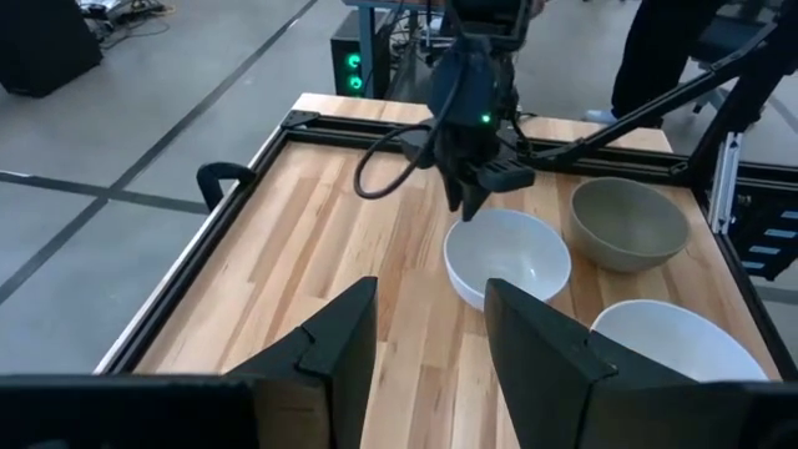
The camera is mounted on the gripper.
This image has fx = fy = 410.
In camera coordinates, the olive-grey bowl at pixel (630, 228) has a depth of 58.1cm.
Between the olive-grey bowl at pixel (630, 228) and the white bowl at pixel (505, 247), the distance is 19.5cm.
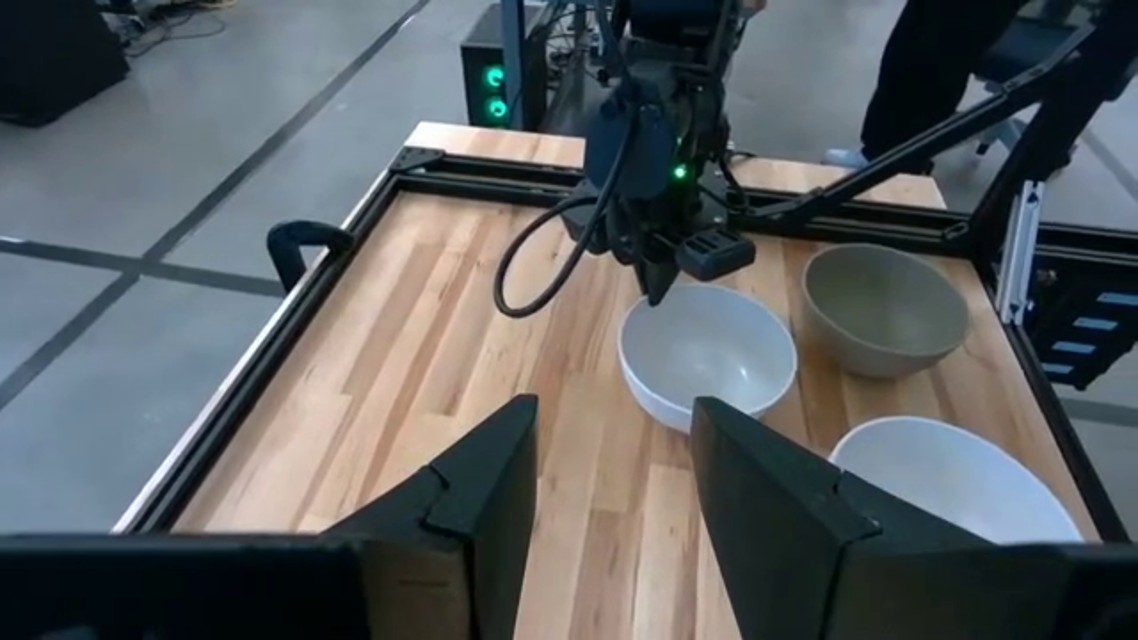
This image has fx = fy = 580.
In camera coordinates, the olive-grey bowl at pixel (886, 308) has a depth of 58.5cm.
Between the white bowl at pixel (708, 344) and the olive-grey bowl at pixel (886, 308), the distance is 19.8cm.
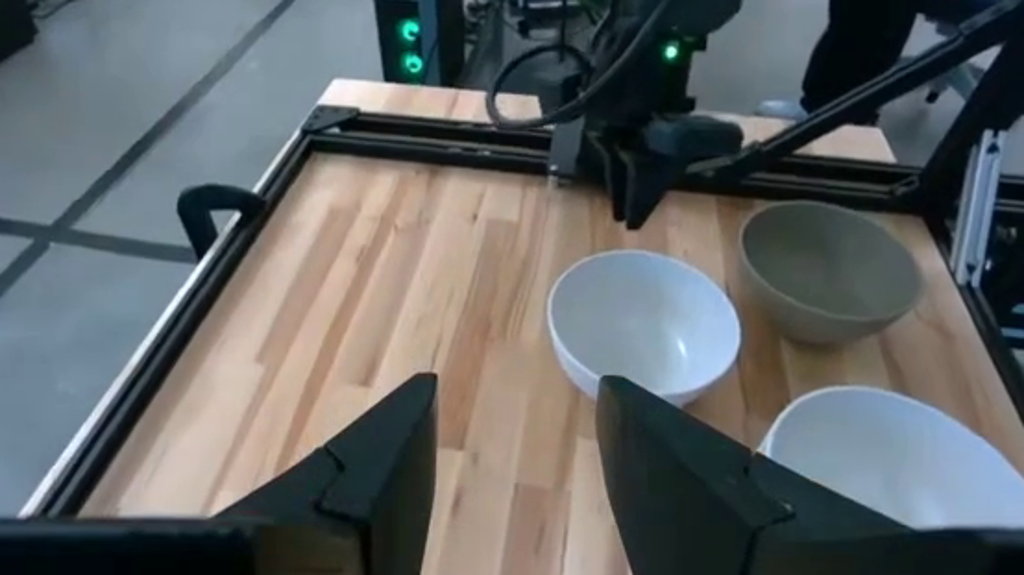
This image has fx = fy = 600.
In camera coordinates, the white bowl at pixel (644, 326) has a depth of 53.9cm.
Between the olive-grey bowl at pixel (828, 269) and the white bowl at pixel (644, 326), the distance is 19.6cm.
